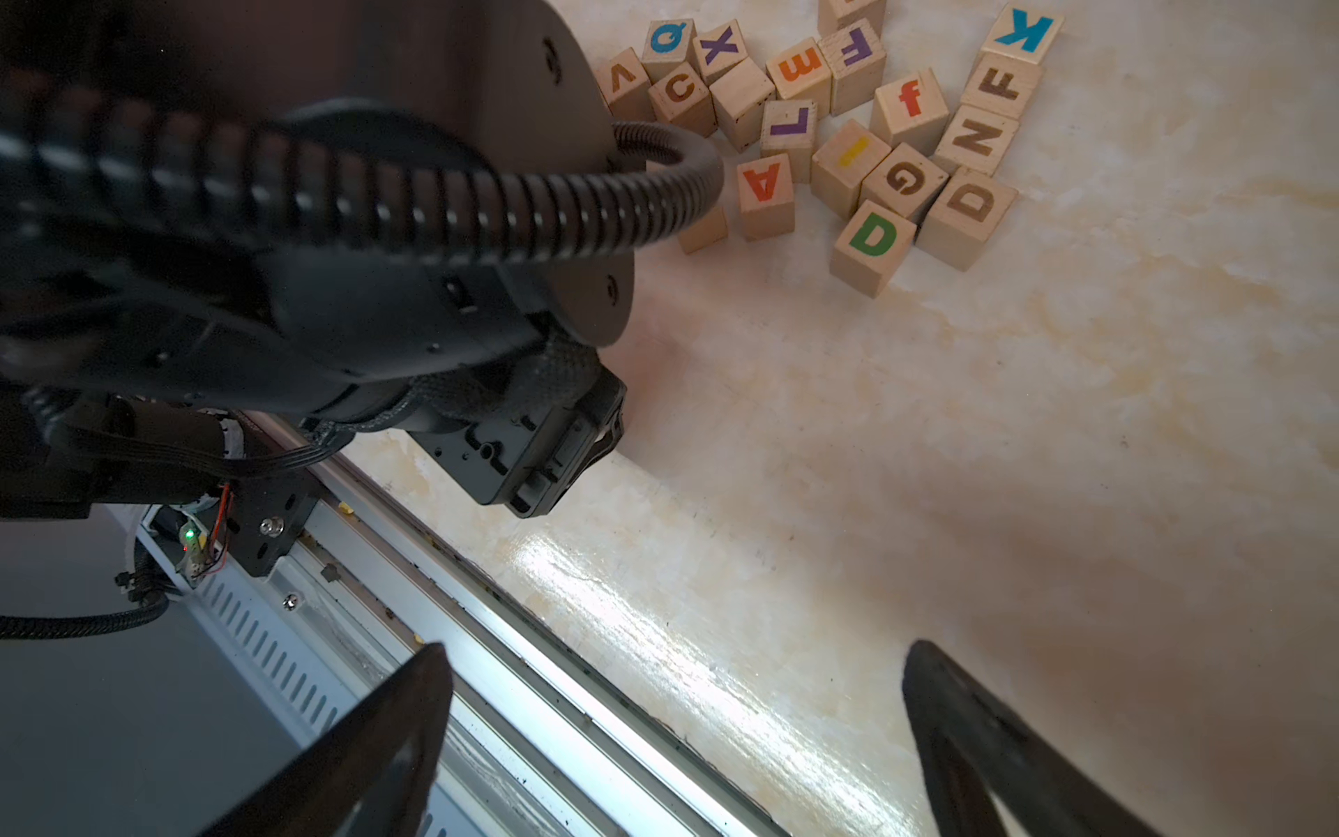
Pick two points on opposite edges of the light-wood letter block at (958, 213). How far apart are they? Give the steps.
Real size ≈ 3.0 cm
Edges: (937, 200), (992, 234)
Size in pixels = √((992 − 937)² + (234 − 200)²) = 65 px
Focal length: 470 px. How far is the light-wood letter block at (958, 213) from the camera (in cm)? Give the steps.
Depth = focal length × real size / size in pixels = 470 × 3.0 / 65 = 21.7 cm
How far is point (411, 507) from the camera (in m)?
0.307
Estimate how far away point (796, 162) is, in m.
0.269
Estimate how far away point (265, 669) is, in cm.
31.0
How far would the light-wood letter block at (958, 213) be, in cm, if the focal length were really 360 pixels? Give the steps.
Depth = focal length × real size / size in pixels = 360 × 3.0 / 65 = 16.6 cm
